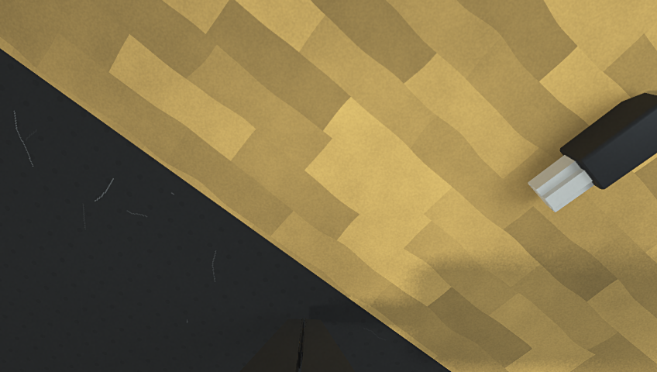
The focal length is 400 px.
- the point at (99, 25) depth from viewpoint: 5 inches
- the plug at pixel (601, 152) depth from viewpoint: 5 inches
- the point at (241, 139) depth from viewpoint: 6 inches
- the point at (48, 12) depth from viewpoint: 5 inches
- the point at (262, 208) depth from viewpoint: 6 inches
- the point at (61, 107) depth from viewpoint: 5 inches
